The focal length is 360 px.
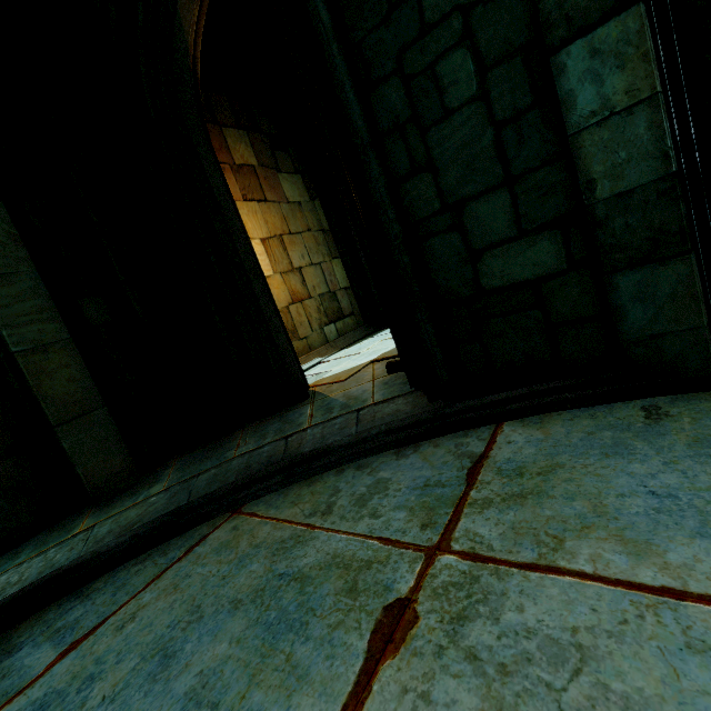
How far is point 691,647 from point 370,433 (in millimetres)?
1957

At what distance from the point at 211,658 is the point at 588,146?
118 inches

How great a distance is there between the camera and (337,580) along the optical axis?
1.60 m

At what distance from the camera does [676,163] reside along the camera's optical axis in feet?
5.81

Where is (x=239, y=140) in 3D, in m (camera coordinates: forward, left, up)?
(7.29, 2.38, 4.41)

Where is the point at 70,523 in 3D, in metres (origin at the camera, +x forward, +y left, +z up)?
(3.43, 2.75, -1.62)

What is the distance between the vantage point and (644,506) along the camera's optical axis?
1.39m

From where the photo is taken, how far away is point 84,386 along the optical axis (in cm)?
381

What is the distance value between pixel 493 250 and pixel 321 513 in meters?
2.02

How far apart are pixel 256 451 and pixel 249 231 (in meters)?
5.06

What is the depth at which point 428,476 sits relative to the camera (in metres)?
2.13

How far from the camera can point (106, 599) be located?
211cm

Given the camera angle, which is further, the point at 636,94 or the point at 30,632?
the point at 30,632

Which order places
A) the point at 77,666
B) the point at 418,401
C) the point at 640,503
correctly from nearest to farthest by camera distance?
the point at 640,503, the point at 77,666, the point at 418,401

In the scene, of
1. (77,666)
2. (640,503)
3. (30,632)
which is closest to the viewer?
(640,503)

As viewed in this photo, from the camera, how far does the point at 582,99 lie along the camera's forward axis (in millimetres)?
1841

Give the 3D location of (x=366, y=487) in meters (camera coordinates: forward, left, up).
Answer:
(2.26, -0.07, -0.84)

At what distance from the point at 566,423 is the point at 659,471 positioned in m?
0.61

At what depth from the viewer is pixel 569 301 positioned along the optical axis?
2.24 metres

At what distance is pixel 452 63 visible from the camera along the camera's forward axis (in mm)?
2148

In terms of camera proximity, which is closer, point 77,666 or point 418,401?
point 77,666

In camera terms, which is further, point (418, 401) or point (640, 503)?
point (418, 401)

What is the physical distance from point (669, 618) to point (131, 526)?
3.31 m
